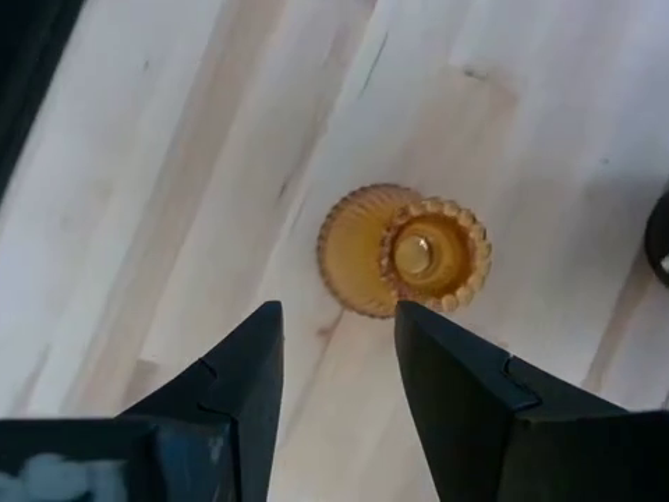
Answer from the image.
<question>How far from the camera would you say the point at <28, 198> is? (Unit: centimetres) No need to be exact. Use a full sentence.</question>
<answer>Measured from the camera, the point at <28, 198> is 22 cm away.</answer>
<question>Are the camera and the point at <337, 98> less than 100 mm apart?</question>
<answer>nope</answer>
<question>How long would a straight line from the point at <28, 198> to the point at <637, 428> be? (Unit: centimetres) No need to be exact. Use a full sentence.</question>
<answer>The actual distance between the point at <28, 198> and the point at <637, 428> is close to 26 cm.</answer>
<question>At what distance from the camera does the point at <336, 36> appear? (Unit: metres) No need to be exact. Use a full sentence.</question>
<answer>The point at <336, 36> has a depth from the camera of 0.23 m.</answer>
